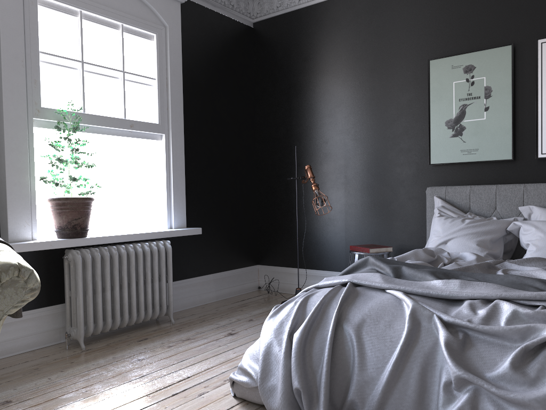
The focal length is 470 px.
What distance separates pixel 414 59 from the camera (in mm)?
4961

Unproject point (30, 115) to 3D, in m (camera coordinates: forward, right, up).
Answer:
(3.81, -1.95, 0.80)

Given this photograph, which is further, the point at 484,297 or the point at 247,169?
the point at 247,169

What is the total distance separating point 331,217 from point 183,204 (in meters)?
1.75

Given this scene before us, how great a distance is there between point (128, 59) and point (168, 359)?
2843 millimetres

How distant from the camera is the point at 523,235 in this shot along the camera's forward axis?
3.88 meters

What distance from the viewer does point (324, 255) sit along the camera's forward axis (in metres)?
5.71

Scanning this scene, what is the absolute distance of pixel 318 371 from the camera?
7.88 ft

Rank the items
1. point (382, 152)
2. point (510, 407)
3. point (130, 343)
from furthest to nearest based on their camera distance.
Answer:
1. point (382, 152)
2. point (130, 343)
3. point (510, 407)

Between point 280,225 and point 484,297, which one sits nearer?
point 484,297

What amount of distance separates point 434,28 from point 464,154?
1.33m

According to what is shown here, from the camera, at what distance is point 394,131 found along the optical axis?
202 inches

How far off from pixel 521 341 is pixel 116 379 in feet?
8.24

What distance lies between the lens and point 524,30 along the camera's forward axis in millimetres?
4339

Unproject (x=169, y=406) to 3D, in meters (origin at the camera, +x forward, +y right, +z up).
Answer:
(2.79, -0.61, -1.13)

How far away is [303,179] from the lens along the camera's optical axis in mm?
5003

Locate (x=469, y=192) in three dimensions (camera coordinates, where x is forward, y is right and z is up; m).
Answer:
(4.53, 1.88, 0.21)

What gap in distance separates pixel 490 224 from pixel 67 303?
3.65 metres

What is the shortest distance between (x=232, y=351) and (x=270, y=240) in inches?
101

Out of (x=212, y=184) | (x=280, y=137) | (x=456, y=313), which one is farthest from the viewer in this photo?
(x=280, y=137)

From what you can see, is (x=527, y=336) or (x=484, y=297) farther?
(x=484, y=297)

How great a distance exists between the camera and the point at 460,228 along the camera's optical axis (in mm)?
4079

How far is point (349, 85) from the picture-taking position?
542 centimetres
